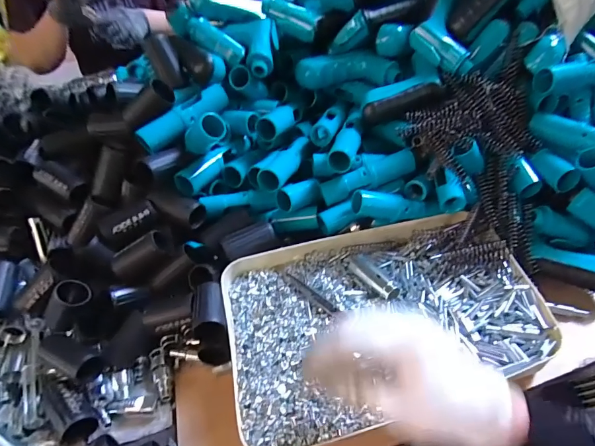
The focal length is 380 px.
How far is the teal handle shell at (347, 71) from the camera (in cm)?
52.0
